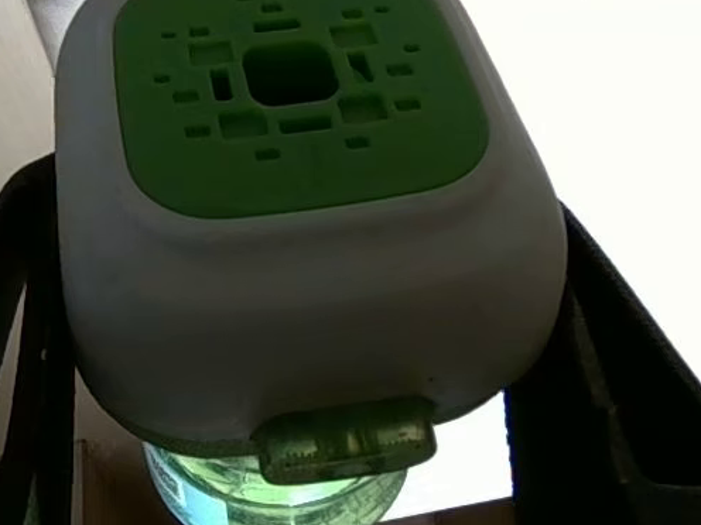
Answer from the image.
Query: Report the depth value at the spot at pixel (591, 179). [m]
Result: It's 0.263m away.
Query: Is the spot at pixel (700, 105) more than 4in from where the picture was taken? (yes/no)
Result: yes
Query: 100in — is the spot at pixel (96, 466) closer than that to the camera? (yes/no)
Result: yes
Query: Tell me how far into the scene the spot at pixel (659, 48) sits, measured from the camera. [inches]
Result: Estimated at 9.2in.
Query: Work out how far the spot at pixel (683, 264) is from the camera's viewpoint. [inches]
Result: About 11.9in from the camera.
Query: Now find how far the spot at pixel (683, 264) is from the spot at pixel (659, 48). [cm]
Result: About 9.1cm.
